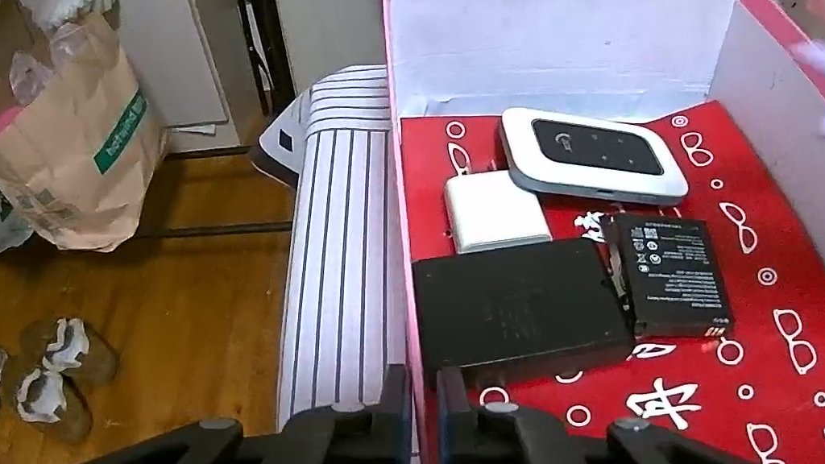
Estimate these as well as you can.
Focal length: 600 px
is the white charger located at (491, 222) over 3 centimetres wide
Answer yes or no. Yes
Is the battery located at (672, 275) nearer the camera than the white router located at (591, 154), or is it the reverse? The battery is nearer.
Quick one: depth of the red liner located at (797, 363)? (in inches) The camera is 8.9 inches from the red liner located at (797, 363).
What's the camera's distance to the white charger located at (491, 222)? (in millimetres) Depth: 278 millimetres.
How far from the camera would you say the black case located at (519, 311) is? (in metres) Approximately 0.252 metres.
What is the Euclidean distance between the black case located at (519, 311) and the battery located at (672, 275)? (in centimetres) It comes to 7.5 centimetres.
